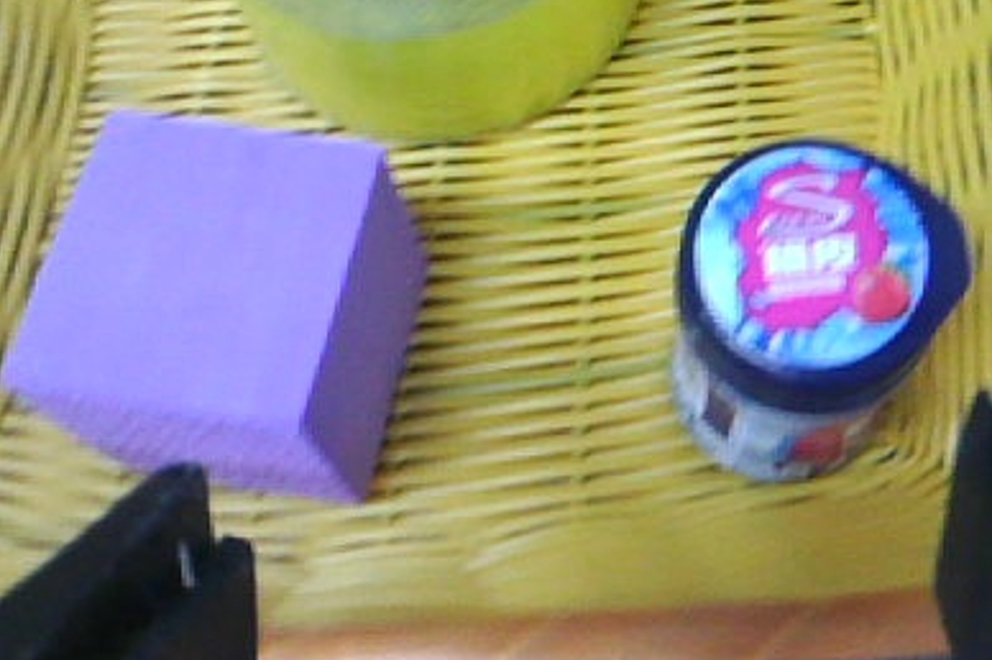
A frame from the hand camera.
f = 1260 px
Q: If the robot turned its wrist camera as little as possible so that the purple block at (221,318) ended up dead centre, would it turn left or right? Answer in JSON.
A: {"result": "left"}
Q: Is the pixel column number of the purple block at (221,318) higher than that of the image's centre column? Answer in JSON.
A: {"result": "no"}
